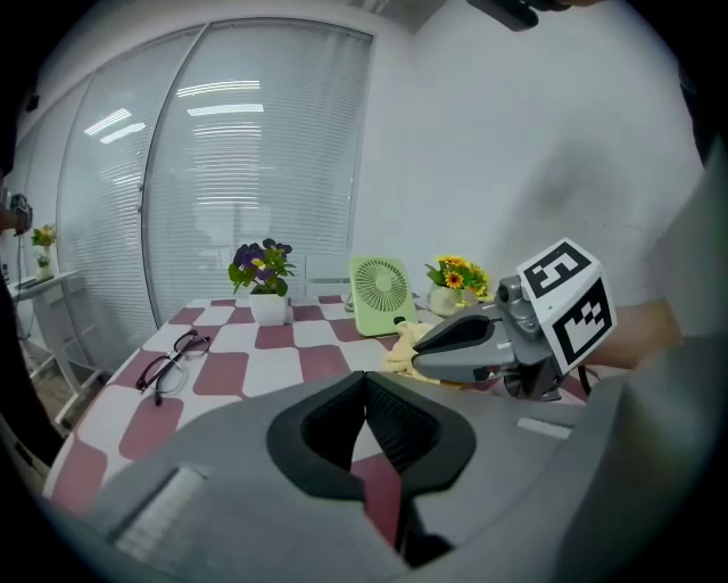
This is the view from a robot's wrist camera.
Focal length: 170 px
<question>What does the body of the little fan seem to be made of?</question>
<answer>Green plastic</answer>
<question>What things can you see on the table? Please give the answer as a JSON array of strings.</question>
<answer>["pair of glasses", "potted purple flowers", "green fan", "potted yellow flowers", "yellow cloth", "checkered tablecloth"]</answer>
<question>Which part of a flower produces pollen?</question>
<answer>The anther, part of the stamen</answer>
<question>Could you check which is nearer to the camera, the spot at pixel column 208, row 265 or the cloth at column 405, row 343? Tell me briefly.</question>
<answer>It looks like the cloth at column 405, row 343 is nearer.</answer>
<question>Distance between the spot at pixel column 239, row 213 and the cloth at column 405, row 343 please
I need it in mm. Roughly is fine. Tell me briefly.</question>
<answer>The distance is about 834 millimetres.</answer>
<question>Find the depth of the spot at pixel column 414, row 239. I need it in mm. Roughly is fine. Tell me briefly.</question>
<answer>Around 765 millimetres.</answer>
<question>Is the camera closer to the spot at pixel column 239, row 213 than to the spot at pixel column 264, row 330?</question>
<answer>no</answer>
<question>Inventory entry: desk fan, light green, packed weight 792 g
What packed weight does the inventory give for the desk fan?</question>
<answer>The inventory gives a packed weight of 792 g.</answer>
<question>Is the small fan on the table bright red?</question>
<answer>No, the fan is light green.</answer>
